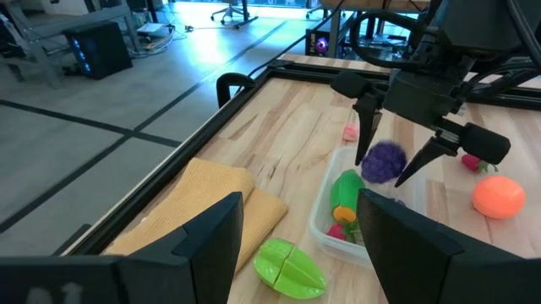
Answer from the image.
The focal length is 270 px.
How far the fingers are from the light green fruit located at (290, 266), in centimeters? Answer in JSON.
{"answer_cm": 19.3}
